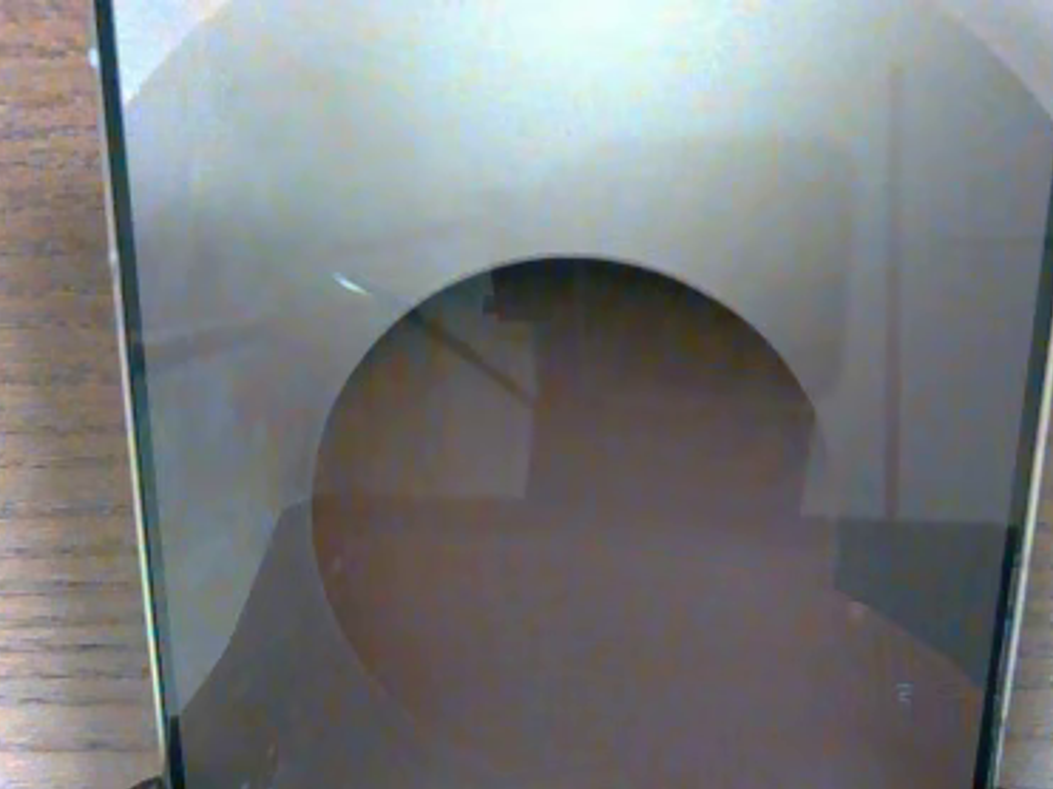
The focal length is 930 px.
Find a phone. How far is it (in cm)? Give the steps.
Location: (591, 268)
Edge pixels: (140, 509), (1028, 509)
Apparent size = 1028 - 140 = 888 px
Actual size ≈ 8.1 cm
Distance from the camera = focal length * actual size / apparent size = 930 * 8.1 / 888 = 8.5 cm
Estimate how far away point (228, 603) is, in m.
0.086
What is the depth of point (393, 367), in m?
0.082
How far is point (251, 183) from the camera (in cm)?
7.7
